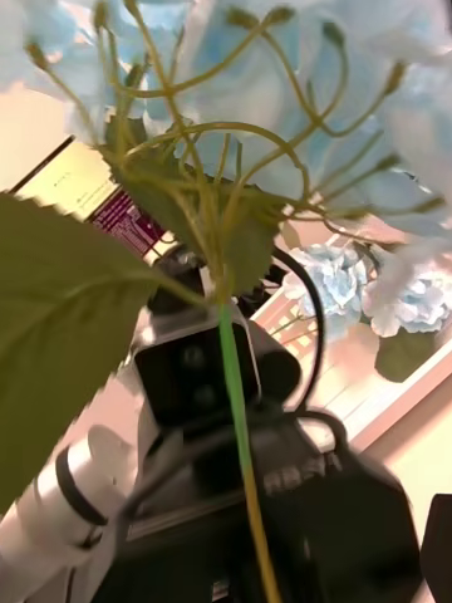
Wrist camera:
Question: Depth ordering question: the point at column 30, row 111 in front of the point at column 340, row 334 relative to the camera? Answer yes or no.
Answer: No.

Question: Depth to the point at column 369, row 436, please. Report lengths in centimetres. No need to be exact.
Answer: 55

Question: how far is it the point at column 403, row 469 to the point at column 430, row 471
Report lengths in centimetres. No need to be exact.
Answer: 3

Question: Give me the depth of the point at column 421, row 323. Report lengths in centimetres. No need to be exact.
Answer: 62

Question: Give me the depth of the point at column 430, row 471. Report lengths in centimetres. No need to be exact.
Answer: 50

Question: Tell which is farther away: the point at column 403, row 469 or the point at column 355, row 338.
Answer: point at column 355, row 338

